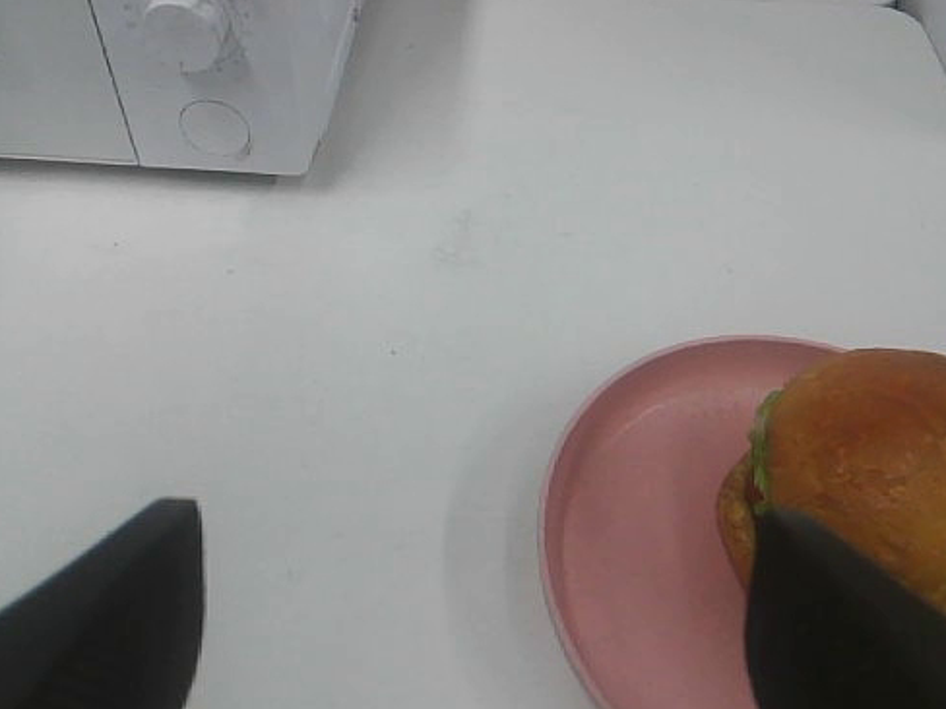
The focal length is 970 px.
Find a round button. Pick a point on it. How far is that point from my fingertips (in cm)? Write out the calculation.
Where the fingertips would meet: pixel (488, 573), depth ~ 12.0 cm
Round button: pixel (212, 124), depth ~ 50.3 cm
Forward = object depth - fingertip depth = 50.3 - 12.0 = 38.3 cm
Right of the fingertips ~ -14.2 cm
Down from the fingertips ~ -13.3 cm
Straight-line distance = sqrt(forward**2 + right**2 + down**2) = sqrt(38.3**2 + (-14.2)**2 + (-13.3)**2) = 43.0 cm
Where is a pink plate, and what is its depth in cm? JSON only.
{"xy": [644, 589], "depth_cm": 36.1}
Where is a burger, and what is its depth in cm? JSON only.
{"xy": [910, 452], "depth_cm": 29.3}
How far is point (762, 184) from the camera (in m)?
0.539
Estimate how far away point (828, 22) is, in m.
0.652
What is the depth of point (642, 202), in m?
0.528
